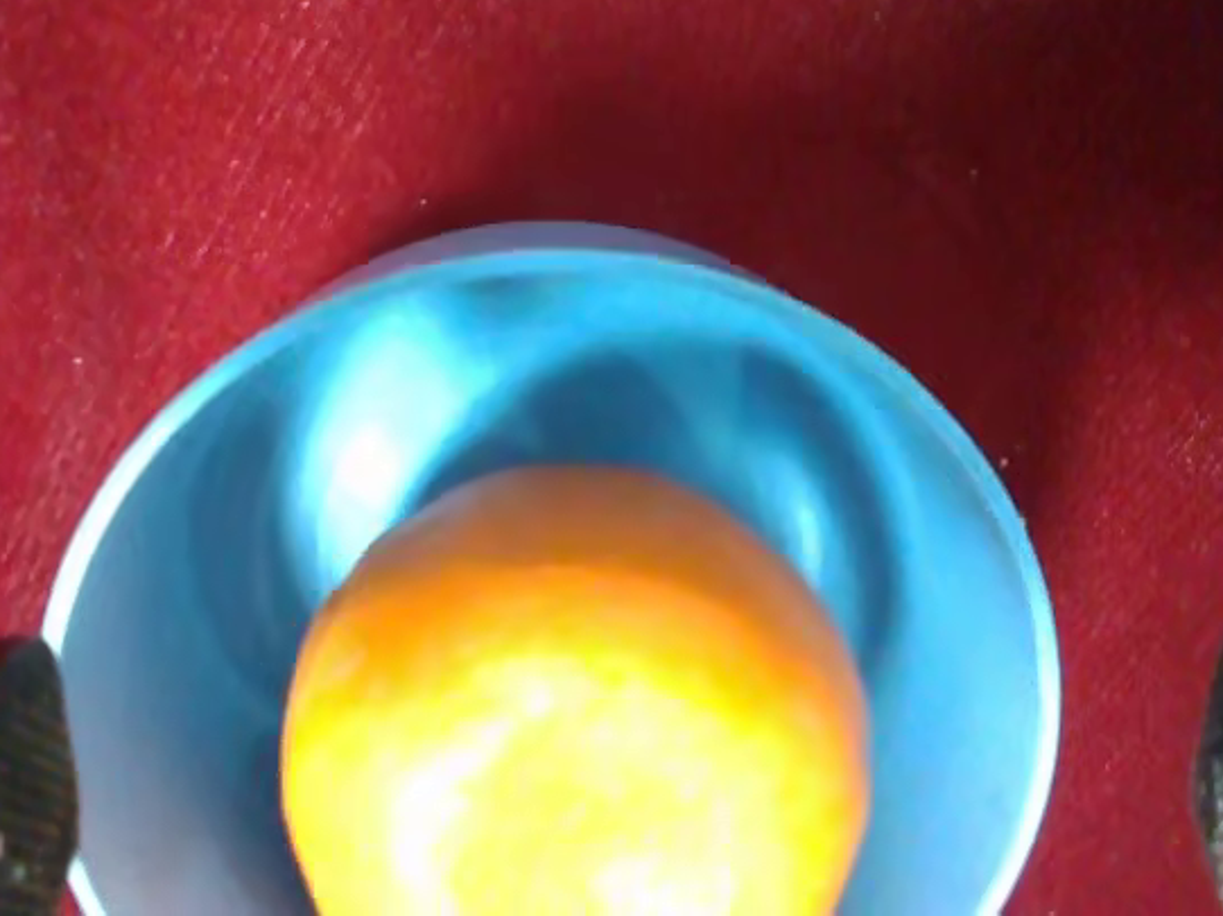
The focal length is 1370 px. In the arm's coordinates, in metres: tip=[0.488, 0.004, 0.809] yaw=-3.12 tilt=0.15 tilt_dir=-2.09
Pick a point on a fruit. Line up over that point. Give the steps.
Fruit: at (575, 704)
Going straight down, the gripper lands at: (601, 553)
Offset right in the picture ≈ -0.004 m
Offset up in the picture ≈ -0.012 m
Picture right, in the arm's axes = (cos(yaw), sin(yaw)) = (cos(-3.12), sin(-3.12)) = (-1.000, -0.022)
Picture up, in the arm's axes = (-sin(yaw), cos(yaw)) = (0.022, -1.000)
Move = offset right × picture right + offset up × picture up = -0.004 × (-1.000, -0.022) + (-0.012) × (0.022, -1.000) = (0.004, 0.012) m
Target = tip + move = (0.488, 0.004) + (0.004, 0.012) = (0.492, 0.016) m
Distance to move = √(0.004² + 0.012²) = 0.013 m
Lined up before the move (within 0.02 m)? 0.013 < 0.02, so yes
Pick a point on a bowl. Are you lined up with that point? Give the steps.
Bowl: at (948, 507)
Going straight down, the gripper lands at: (601, 553)
Offset right in the picture ≈ 0.046 m
Offset up in the picture ≈ -0.001 m
Picture right, in the arm's axes = (cos(yaw), sin(yaw)) = (cos(-3.12), sin(-3.12)) = (-1.000, -0.022)
Picture up, in the arm's axes = (-sin(yaw), cos(yaw)) = (0.022, -1.000)
Move = offset right × picture right + offset up × picture up = 0.046 × (-1.000, -0.022) + (-0.001) × (0.022, -1.000) = (-0.046, 0.000) m
Target = tip + move = (0.488, 0.004) + (-0.046, 0.000) = (0.442, 0.004) m
Distance to move = √((-0.046)² + 0.000²) = 0.046 m
Lined up (within 0.02 m)? 0.046 ≥ 0.02, so no
